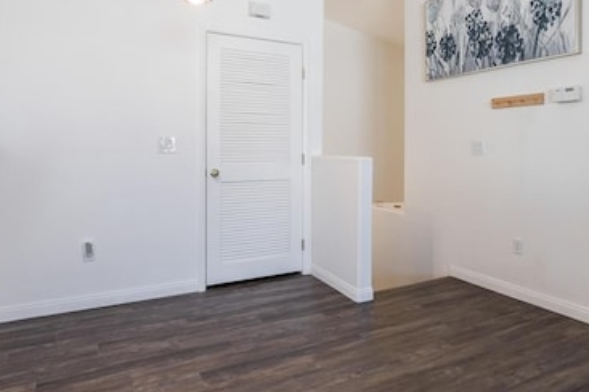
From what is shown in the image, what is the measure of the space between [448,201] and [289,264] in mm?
1575

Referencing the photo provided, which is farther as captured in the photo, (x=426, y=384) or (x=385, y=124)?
(x=385, y=124)

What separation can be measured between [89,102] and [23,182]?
0.66 meters

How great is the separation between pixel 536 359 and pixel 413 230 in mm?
2241

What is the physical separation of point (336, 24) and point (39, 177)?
4075mm

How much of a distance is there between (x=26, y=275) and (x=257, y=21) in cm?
249

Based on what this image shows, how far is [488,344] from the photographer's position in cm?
250

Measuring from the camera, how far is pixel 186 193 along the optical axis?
3.59 meters

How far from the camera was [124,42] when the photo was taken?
10.8ft

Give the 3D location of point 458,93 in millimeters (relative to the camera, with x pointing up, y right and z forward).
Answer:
(928, 1500, 3621)

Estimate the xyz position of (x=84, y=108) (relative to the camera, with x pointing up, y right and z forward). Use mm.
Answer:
(641, -1439, 3247)

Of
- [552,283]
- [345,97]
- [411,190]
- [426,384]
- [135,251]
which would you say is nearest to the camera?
[426,384]

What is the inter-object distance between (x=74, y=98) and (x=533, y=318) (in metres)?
3.52

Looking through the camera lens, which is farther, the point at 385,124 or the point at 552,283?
the point at 385,124

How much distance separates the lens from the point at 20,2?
304 centimetres

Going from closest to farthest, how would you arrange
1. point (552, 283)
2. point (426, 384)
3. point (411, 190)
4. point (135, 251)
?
point (426, 384), point (552, 283), point (135, 251), point (411, 190)

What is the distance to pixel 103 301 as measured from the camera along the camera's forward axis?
3.46 m

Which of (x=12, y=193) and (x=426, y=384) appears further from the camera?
(x=12, y=193)

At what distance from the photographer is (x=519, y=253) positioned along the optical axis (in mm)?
3167

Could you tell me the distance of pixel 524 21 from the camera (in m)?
2.86

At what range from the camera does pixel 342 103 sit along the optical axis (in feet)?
19.4

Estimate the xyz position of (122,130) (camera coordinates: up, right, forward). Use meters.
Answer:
(0.50, -1.22, 3.36)

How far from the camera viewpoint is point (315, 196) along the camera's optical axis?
3966 millimetres
